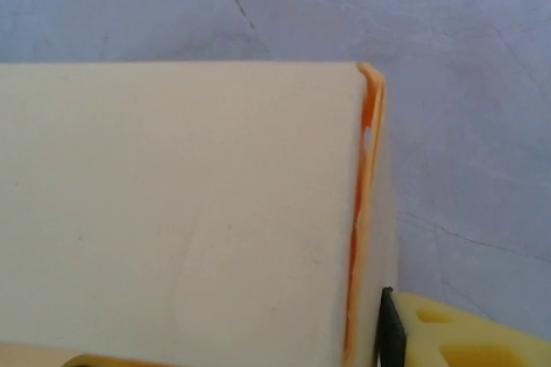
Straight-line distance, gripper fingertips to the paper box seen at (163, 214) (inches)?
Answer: Close to 1.8in.
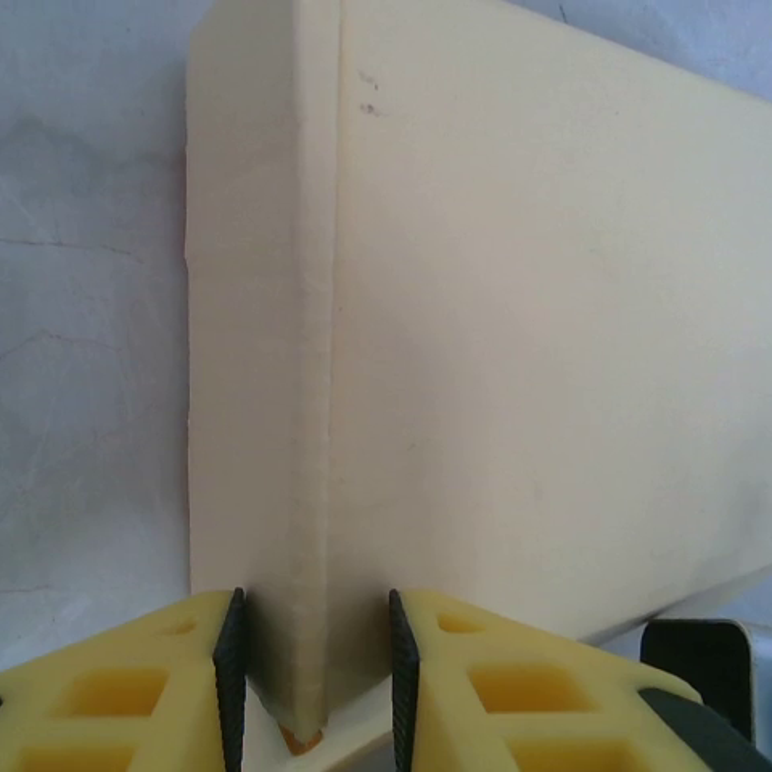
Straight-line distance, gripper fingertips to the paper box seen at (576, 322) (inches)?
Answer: Close to 2.5in.
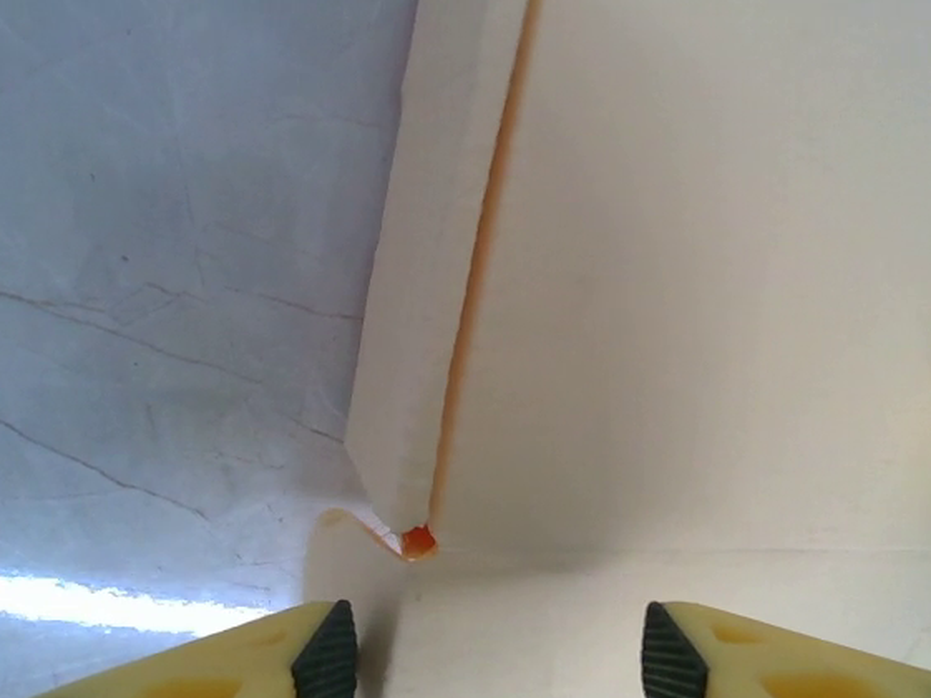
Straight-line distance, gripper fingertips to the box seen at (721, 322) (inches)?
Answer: Close to 2.2in.
